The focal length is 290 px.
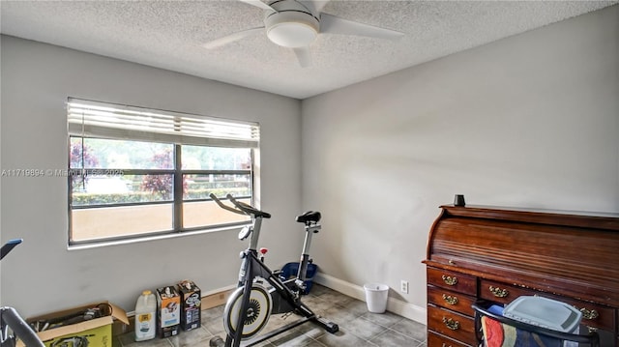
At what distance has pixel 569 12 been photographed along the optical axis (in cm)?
197

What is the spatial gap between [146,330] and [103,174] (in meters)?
1.45

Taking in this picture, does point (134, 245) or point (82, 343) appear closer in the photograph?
point (82, 343)

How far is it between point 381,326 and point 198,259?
2002mm

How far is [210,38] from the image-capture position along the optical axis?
2.30 metres

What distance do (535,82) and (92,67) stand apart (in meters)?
3.65

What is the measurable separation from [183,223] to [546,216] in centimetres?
320

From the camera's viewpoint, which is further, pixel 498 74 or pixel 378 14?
pixel 498 74

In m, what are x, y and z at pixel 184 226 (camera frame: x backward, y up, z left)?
(-3.20, -0.58, 1.38)

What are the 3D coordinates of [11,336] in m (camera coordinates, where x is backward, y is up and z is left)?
(-1.16, -0.65, 1.19)

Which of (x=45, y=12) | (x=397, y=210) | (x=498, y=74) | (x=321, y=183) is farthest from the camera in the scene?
(x=321, y=183)

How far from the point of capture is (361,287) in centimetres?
339

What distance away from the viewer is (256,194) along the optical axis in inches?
148

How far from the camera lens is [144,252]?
2.83 meters

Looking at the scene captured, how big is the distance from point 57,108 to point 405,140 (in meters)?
3.14

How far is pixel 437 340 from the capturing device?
214cm

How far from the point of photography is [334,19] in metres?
1.70

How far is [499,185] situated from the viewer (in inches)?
93.4

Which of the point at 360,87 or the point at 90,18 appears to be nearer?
the point at 90,18

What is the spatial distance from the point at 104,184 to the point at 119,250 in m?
0.64

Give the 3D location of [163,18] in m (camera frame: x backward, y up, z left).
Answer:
(-2.01, 1.07, 1.00)

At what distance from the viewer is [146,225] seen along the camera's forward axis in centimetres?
297

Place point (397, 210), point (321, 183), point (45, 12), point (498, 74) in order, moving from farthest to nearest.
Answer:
point (321, 183)
point (397, 210)
point (498, 74)
point (45, 12)
